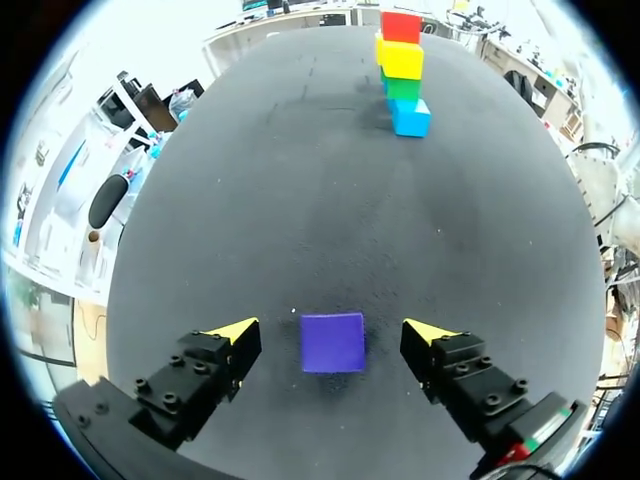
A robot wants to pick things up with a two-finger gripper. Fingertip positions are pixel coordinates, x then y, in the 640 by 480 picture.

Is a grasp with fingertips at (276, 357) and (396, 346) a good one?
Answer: Yes

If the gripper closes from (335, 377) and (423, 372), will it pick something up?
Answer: No

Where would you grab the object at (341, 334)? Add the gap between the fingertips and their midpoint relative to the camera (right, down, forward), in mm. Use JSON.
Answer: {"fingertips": [[290, 338], [379, 337]], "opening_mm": 52, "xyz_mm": [3, 55, 113]}

